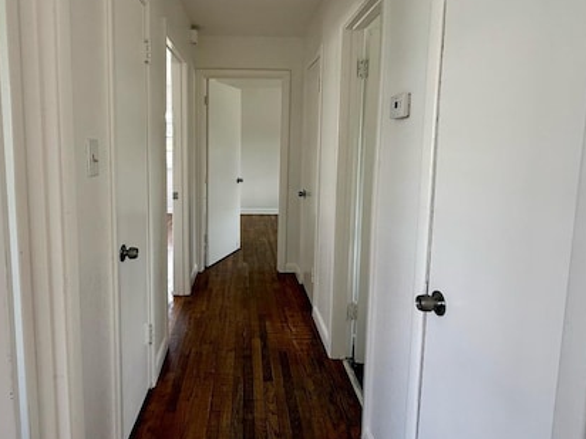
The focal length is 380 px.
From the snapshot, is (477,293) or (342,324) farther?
(342,324)

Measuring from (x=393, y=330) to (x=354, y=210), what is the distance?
1002 millimetres

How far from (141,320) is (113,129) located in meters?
1.02

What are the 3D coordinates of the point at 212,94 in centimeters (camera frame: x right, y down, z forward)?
(-83, -127, 362)

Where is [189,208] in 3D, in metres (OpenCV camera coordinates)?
(-0.92, -0.11, 3.22)

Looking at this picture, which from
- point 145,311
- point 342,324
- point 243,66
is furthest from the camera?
point 243,66

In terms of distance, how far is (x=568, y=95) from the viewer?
2.27 feet

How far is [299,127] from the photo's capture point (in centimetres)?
363

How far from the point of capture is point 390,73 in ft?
4.81

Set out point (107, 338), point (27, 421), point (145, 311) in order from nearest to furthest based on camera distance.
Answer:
point (27, 421) → point (107, 338) → point (145, 311)

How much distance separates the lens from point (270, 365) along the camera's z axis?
238 centimetres

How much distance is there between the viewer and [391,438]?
5.07 ft

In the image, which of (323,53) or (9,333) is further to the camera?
(323,53)

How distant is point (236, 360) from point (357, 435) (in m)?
0.83

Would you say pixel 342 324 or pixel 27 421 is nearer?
pixel 27 421

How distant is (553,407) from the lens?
2.45 ft

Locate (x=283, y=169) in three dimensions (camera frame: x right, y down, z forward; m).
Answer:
(-0.12, -0.52, 3.77)

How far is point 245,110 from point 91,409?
6.05 m

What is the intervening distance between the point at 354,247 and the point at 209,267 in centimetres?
205

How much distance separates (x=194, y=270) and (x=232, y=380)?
5.10 ft

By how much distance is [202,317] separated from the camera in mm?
2918

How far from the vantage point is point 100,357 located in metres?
1.32

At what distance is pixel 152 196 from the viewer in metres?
2.00
